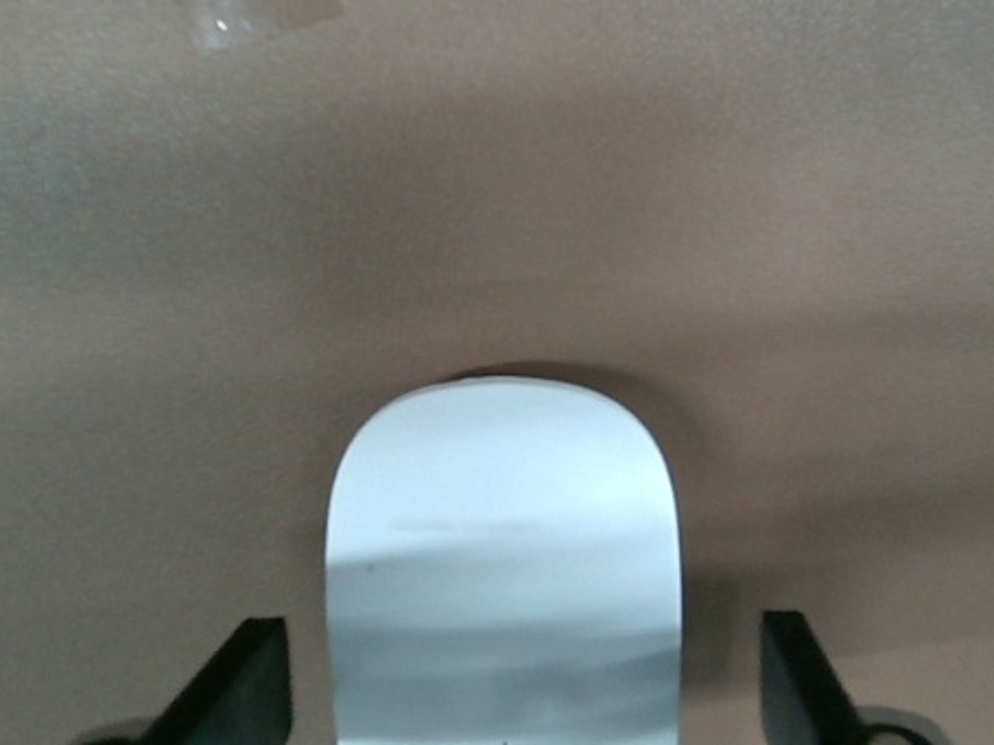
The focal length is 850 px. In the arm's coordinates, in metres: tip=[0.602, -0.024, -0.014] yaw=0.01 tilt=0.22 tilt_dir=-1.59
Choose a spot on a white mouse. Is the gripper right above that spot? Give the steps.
White mouse: at (505, 612)
Going straight down, the gripper lands at: (528, 635)
Offset right in the image ~ -0.002 m
Offset up in the image ~ 0.020 m
Image right, in the arm's axes = (cos(yaw), sin(yaw)) = (cos(0.01), sin(0.01)) = (1.000, 0.010)
Image up, in the arm's axes = (-sin(yaw), cos(yaw)) = (-0.010, 1.000)
Move = offset right * image right + offset up * image up = -0.002 * (1.000, 0.010) + 0.020 * (-0.010, 1.000) = (-0.002, 0.020) m
New position = tip + move = (0.602, -0.024) + (-0.002, 0.020) = (0.600, -0.004) m
Distance to move = sqrt((-0.002)**2 + 0.020**2) = 0.02010 m
Lined up (within 0.02 m)? 0.02010 >= 0.02, so no
